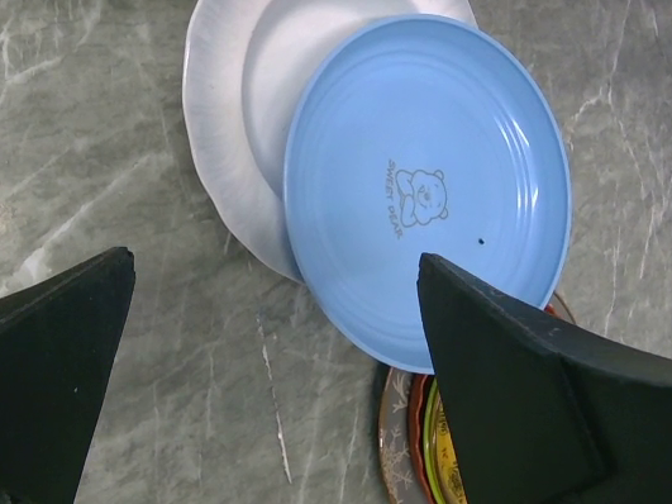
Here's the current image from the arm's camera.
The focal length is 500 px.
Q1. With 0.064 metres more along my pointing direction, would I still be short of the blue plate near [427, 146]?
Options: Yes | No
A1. Yes

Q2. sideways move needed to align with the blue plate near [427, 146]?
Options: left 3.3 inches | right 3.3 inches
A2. right 3.3 inches

